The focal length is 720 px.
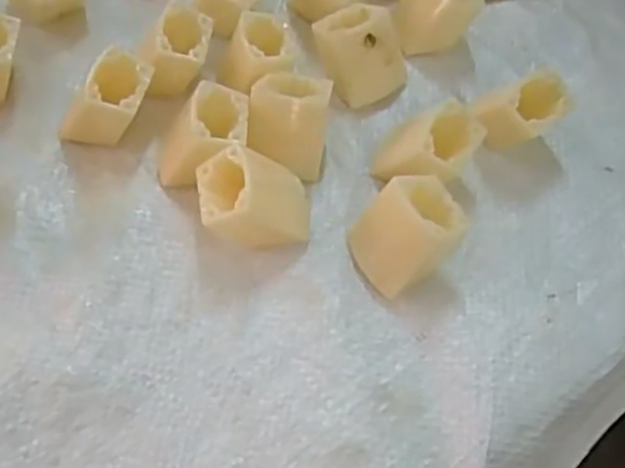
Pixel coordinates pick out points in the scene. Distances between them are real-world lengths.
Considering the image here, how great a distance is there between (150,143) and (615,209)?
0.740 ft

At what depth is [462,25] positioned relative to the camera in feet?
1.256

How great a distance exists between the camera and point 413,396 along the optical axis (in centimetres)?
28.6

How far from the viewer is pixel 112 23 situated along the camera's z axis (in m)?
0.406

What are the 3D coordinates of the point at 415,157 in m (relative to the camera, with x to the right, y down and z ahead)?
(0.045, -0.034, 0.317)

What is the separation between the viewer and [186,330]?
30.0 cm

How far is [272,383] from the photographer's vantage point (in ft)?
0.946

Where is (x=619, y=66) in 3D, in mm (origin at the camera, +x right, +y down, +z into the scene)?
(166, -91, 388)

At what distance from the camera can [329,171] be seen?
34.5 centimetres

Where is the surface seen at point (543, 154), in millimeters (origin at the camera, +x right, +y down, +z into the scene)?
(116, -40, 359)

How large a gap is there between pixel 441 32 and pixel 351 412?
0.700 feet

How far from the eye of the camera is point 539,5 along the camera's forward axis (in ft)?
1.357

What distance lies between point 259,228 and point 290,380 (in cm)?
6.5

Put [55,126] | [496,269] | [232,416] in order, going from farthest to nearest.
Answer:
[55,126] → [496,269] → [232,416]

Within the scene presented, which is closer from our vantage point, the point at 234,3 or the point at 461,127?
the point at 461,127

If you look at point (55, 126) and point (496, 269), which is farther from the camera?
point (55, 126)

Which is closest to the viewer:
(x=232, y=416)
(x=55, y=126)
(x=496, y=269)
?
(x=232, y=416)

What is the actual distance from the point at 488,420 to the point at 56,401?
0.168m

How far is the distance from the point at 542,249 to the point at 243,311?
0.139 m

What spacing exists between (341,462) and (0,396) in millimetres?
132

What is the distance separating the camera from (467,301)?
1.016 ft

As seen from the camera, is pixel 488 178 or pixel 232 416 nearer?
pixel 232 416

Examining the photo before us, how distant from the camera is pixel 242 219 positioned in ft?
0.981
